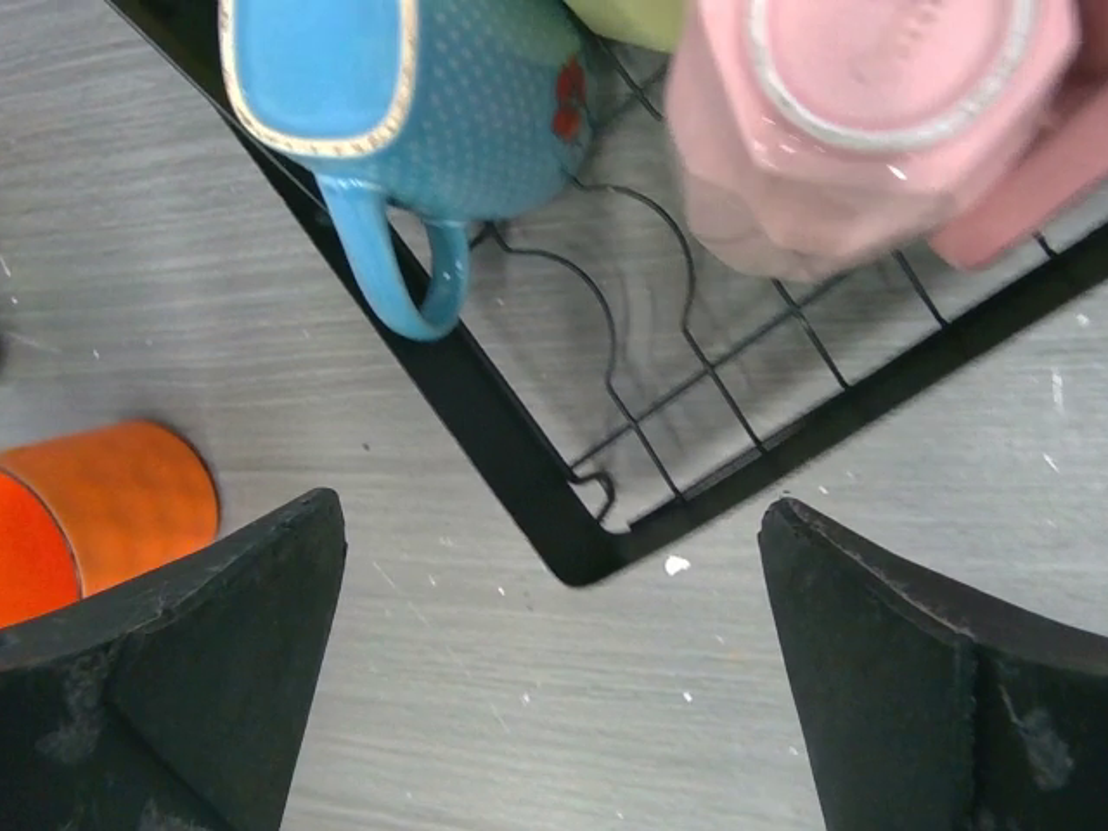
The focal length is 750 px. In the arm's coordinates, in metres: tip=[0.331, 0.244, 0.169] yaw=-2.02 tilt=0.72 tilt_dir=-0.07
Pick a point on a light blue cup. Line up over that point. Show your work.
Light blue cup: at (414, 94)
Where the gripper would land: (671, 398)
Error right in the picture ≈ -0.039 m
Error up in the picture ≈ 0.086 m
Picture right, in the arm's axes = (cos(yaw), sin(yaw)) = (cos(-2.02), sin(-2.02)) = (-0.434, -0.901)
Picture up, in the arm's axes = (-sin(yaw), cos(yaw)) = (0.901, -0.434)
Move = error right * picture right + error up * picture up = -0.039 * (-0.434, -0.901) + 0.086 * (0.901, -0.434) = (0.094, -0.002) m
New position = tip + move = (0.331, 0.244) + (0.094, -0.002) = (0.425, 0.242) m
Distance to move = sqrt(0.094^2 + (-0.002)^2) = 0.094 m
Lined up already (within 0.02 m)? 0.094 >= 0.02, so no
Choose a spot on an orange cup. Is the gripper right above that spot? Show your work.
Orange cup: at (71, 511)
Where the gripper would land: (671, 398)
Error right in the picture ≈ -0.236 m
Error up in the picture ≈ -0.049 m
Picture right, in the arm's axes = (cos(yaw), sin(yaw)) = (cos(-2.02), sin(-2.02)) = (-0.434, -0.901)
Picture up, in the arm's axes = (-sin(yaw), cos(yaw)) = (0.901, -0.434)
Move = error right * picture right + error up * picture up = -0.236 * (-0.434, -0.901) + (-0.049) * (0.901, -0.434) = (0.058, 0.234) m
New position = tip + move = (0.331, 0.244) + (0.058, 0.234) = (0.389, 0.478) m
Distance to move = sqrt(0.058^2 + 0.234^2) = 0.241 m
Lined up (within 0.02 m)? 0.241 >= 0.02, so no
